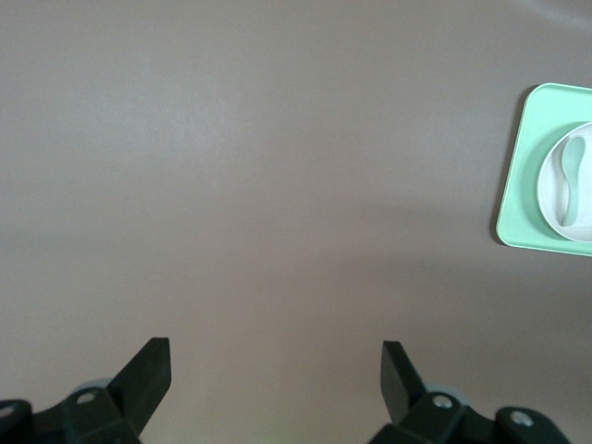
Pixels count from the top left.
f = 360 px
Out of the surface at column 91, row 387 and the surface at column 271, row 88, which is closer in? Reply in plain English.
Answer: The nearer one is the surface at column 91, row 387.
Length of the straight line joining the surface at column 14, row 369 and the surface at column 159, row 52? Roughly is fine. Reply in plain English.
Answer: I'd say 61 centimetres.
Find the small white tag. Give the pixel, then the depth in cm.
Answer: There isn't a small white tag in this view.
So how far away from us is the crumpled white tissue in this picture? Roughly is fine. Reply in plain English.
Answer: This image doesn't seem to have a crumpled white tissue in it.
